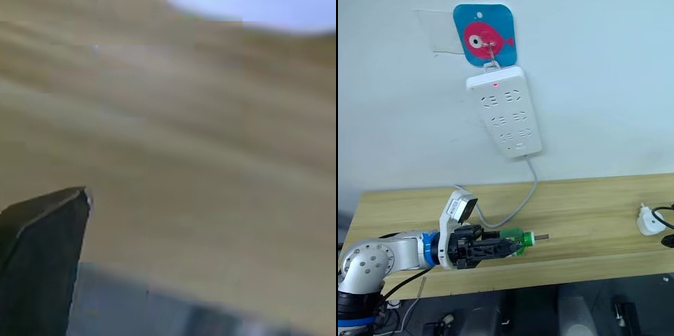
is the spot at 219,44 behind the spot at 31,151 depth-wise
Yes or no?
no
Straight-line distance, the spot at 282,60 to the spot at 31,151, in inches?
3.2 inches
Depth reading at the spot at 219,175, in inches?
6.6 inches
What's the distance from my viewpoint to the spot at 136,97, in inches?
6.4 inches
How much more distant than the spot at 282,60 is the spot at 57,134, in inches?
1.3 inches
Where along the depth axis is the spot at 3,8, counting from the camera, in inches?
6.3 inches
